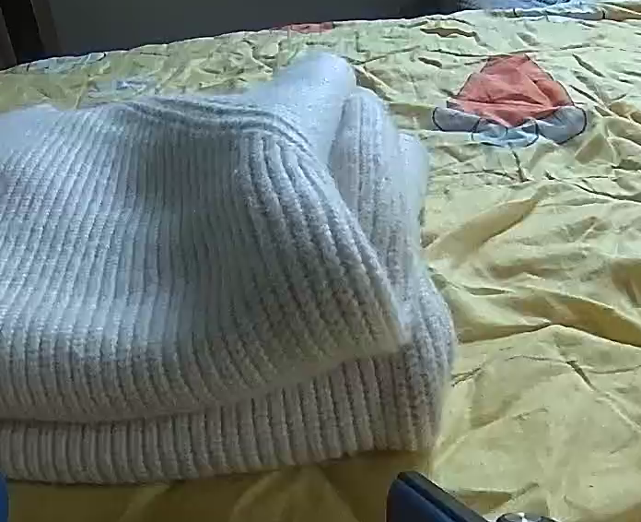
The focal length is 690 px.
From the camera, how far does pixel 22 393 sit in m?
0.18

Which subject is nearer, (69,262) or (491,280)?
(69,262)

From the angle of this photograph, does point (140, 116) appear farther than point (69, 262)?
Yes

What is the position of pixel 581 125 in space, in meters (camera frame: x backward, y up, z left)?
(-0.390, 0.082, -0.160)

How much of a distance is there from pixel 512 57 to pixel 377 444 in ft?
1.49

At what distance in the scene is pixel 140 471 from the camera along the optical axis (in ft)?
0.64

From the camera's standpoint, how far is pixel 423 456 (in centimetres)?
19.7

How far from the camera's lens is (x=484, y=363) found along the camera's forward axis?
23.3 cm

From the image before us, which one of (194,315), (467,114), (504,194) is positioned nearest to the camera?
(194,315)

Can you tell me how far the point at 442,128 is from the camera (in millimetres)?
420

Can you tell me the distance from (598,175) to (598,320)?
5.27 inches

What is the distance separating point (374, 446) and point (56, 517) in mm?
99

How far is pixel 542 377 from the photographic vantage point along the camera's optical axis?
0.730 ft

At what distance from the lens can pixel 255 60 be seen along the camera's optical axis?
641mm

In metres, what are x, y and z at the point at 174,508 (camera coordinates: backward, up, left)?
(-0.190, -0.073, 0.042)

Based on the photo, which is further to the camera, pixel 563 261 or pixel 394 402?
pixel 563 261

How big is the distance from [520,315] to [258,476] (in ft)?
0.39

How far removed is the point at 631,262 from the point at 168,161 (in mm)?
190

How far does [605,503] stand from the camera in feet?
0.56

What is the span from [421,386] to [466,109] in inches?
11.76

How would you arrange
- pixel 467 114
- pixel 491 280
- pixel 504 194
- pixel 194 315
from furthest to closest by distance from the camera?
pixel 467 114 > pixel 504 194 > pixel 491 280 > pixel 194 315

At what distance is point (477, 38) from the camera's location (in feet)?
2.09

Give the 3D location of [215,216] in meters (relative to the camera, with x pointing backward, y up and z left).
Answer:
(-0.186, 0.012, 0.029)
